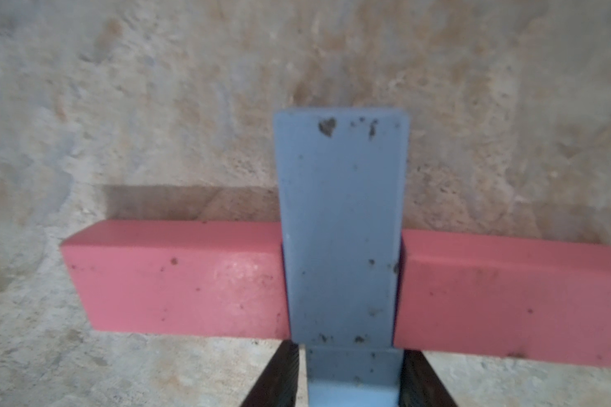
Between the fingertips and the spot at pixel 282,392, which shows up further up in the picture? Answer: In the picture, the fingertips appear further up.
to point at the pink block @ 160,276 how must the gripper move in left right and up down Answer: 5.0 cm left and 3.5 cm up, roughly.
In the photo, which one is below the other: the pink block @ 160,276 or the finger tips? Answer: The finger tips appear below the pink block @ 160,276 in the photo.
